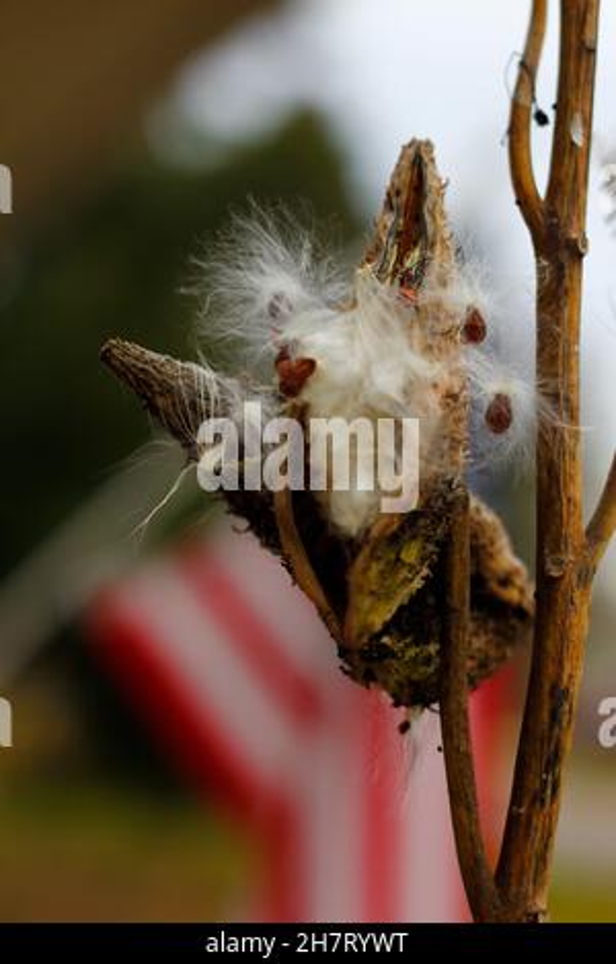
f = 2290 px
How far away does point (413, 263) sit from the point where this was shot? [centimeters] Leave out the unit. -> 39.4
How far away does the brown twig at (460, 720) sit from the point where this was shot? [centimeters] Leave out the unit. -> 39.6
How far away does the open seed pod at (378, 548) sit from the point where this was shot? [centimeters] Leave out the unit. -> 38.8
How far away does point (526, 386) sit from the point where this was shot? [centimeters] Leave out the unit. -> 39.8
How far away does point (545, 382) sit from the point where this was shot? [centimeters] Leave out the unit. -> 39.8
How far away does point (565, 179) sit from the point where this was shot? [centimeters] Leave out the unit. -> 39.7
